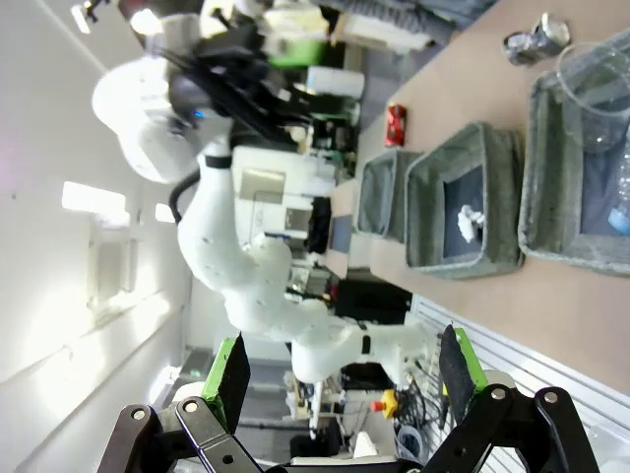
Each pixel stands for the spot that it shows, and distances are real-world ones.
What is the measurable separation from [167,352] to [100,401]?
8.281 ft

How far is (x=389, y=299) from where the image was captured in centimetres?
217.2

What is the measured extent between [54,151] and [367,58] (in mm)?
4731

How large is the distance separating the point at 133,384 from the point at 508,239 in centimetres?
413.9

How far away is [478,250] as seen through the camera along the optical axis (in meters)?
0.568

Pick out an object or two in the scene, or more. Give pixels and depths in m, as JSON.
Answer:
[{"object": "crushed red can", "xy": [396, 123], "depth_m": 0.989}]

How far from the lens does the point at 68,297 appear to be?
86.65 inches

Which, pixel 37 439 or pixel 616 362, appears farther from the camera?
pixel 37 439

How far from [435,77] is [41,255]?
7.849 ft

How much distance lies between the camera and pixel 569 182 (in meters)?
0.357

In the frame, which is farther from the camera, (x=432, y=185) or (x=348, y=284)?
(x=348, y=284)

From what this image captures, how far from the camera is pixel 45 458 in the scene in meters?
1.531

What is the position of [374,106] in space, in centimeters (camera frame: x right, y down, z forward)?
(76.4, -188.1, 461.8)

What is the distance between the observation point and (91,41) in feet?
6.763

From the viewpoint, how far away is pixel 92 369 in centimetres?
247.8

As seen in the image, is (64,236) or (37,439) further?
(64,236)

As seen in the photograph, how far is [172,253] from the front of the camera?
209.45 inches

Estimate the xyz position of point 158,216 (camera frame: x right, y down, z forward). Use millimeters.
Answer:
(-2142, -385, 4494)
